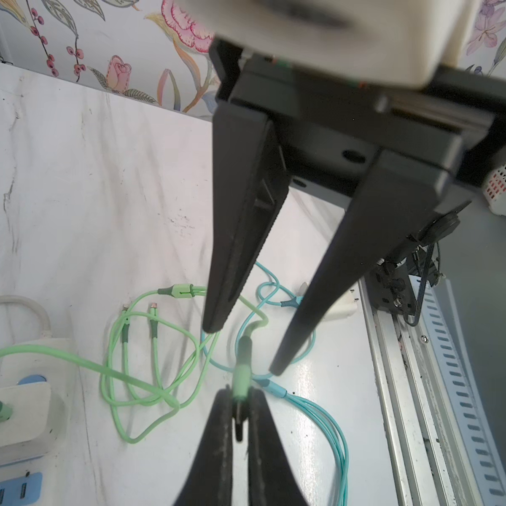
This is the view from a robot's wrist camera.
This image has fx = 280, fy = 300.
- How would you describe where the green connector at (242, 380) is, relative to the fingers, on all three gripper axes (metres)?
- You'd move 0.000m right, 0.006m up and 0.005m forward.
